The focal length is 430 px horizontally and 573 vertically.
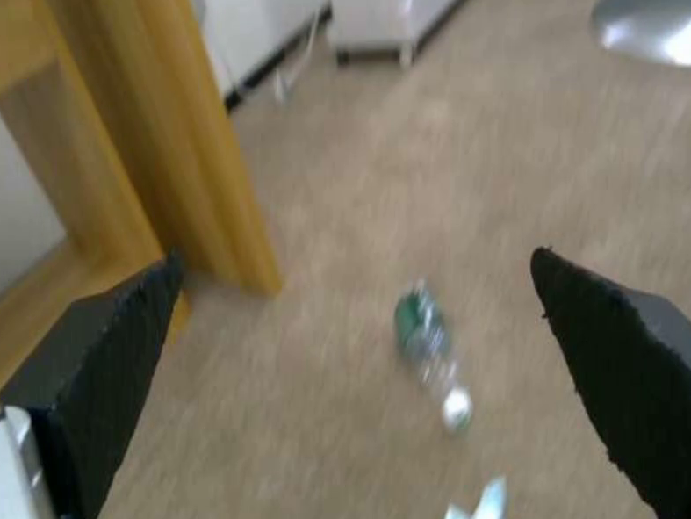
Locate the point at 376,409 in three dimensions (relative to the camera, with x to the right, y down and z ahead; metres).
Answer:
(0.040, 0.147, 0.558)

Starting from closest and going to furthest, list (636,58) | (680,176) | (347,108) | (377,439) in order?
(377,439), (680,176), (636,58), (347,108)

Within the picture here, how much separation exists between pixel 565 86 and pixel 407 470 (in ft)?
2.497

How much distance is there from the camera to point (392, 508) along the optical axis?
1.554 feet

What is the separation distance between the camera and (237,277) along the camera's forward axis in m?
0.785

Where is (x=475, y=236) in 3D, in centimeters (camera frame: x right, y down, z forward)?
(21.5, -2.9, 71.6)

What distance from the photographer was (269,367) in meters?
0.651

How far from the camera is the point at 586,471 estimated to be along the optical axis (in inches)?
17.67

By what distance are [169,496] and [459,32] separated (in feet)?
4.017

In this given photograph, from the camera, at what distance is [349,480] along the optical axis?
506 millimetres

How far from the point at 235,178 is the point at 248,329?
0.195m

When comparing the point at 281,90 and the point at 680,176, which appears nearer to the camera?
the point at 680,176

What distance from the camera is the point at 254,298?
76.4cm

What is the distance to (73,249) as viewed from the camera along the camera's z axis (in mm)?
888

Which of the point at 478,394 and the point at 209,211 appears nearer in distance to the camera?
the point at 478,394

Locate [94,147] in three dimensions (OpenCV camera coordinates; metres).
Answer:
(-0.382, -0.128, 0.623)

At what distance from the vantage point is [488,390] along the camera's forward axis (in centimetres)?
53.5

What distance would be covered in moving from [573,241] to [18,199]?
1.141 metres

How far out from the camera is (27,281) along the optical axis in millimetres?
848

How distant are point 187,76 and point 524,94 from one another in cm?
73.7

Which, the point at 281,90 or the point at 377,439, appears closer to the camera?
the point at 377,439

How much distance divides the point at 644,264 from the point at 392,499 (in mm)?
422

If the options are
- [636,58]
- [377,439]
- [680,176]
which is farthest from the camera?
[636,58]
